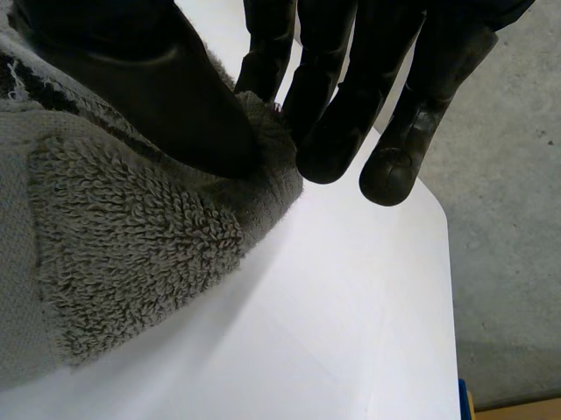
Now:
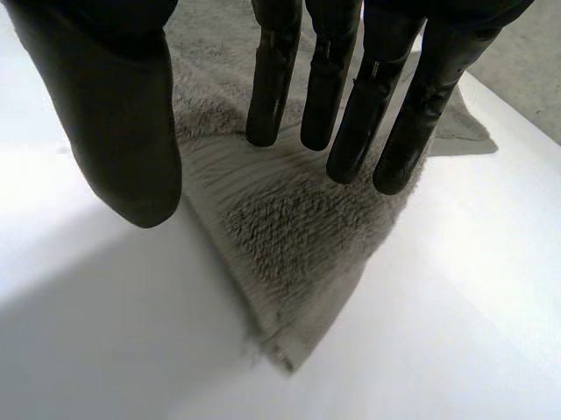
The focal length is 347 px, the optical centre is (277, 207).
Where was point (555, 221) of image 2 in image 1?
[352, 210]
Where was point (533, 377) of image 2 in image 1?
[278, 338]
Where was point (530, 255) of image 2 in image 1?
[316, 239]
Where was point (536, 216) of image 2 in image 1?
[336, 205]
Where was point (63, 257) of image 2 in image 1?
out of view
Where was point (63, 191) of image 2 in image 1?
out of view
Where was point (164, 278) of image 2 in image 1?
out of view
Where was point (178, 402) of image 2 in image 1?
out of view
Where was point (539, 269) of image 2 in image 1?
[320, 250]
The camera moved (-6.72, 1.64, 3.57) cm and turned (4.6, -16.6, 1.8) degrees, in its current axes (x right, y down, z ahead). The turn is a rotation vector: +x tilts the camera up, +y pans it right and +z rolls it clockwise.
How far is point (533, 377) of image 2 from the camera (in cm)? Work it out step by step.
Match in image 1: (278, 338)
Lens distortion: small
Corrected for the turn = (278, 338) rotated by (-4.6, 16.6, -1.8) degrees = (389, 376)
Parallax in x = 389 - 533 = -144 px
Pixels from centre = 389 - 277 = 112 px
Depth = (focal length · move right - pixels from centre · move ahead) / parallax = (347 · (-6.72) - 112 · 3.57) / (-144) = (-2331.84 - 399.84) / (-144) = -2731.68 / (-144) = 19.0 cm
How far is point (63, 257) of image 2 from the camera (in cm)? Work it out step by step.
Match in image 1: out of view, so can't triangulate
Depth by eye ≈ 12.1 cm
